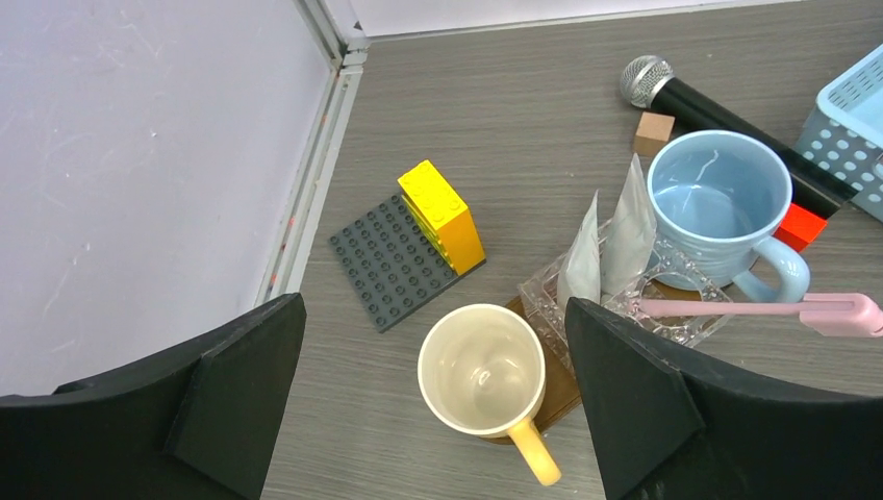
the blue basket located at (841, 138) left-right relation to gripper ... right
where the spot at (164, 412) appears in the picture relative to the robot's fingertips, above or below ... below
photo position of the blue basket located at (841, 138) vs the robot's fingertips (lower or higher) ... higher
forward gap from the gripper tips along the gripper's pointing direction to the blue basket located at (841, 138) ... 21.1 cm
